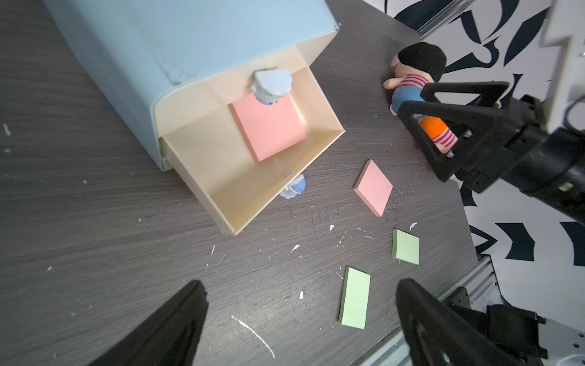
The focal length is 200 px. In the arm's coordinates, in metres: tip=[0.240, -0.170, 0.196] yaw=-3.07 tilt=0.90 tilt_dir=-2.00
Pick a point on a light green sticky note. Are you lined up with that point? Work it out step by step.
Light green sticky note: at (356, 286)
Where the gripper would land if it went straight down: (219, 261)
Gap right in the image ≈ 0.219 m
Gap up in the image ≈ -0.047 m
Image right, in the arm's axes = (cos(yaw), sin(yaw)) = (cos(-3.07), sin(-3.07)) = (-0.997, -0.072)
Image up, in the arm's axes = (-sin(yaw), cos(yaw)) = (0.072, -0.997)
Move = gap right * image right + gap up * image up = 0.219 * (-0.997, -0.072) + (-0.047) * (0.072, -0.997) = (-0.222, 0.031) m
Goal = tip + move = (0.240, -0.170) + (-0.222, 0.031) = (0.018, -0.139) m
Distance to move = sqrt((-0.222)^2 + 0.031^2) = 0.224 m
Lined up (within 0.02 m)? 0.224 >= 0.02, so no
